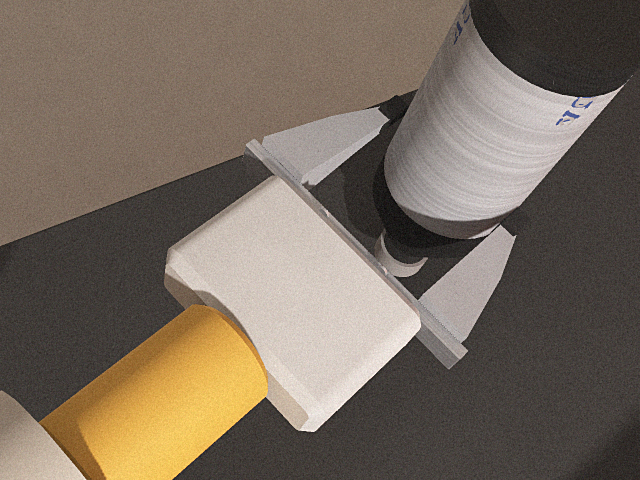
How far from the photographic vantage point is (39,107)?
1.374 metres

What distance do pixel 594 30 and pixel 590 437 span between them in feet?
0.862

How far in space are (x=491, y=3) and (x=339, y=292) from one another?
120mm

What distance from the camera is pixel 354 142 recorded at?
359 mm

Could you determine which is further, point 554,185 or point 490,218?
point 554,185

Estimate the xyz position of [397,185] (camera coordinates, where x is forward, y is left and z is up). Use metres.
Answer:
(0.375, -0.036, 0.026)

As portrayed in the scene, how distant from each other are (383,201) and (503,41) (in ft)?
0.418

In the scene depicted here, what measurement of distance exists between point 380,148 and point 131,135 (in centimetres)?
91.7

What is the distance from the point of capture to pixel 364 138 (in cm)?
36.5

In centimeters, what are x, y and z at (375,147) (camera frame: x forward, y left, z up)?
(51.4, -3.6, 5.9)

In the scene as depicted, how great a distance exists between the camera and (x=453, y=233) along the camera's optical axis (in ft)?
1.231

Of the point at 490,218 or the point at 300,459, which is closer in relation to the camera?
the point at 490,218

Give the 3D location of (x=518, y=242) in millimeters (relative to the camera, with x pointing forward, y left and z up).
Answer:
(492, -122, -2)

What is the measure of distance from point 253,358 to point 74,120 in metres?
1.173

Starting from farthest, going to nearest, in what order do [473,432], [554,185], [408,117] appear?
[554,185], [473,432], [408,117]

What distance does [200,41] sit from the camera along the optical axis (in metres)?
1.394

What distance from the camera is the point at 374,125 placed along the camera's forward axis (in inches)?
14.51

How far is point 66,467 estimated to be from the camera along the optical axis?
238 millimetres

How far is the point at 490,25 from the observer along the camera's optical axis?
283 mm

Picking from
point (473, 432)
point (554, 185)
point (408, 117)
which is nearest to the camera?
point (408, 117)

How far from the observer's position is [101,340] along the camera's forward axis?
488 millimetres

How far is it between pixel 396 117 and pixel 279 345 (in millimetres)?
136

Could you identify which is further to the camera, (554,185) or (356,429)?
(554,185)
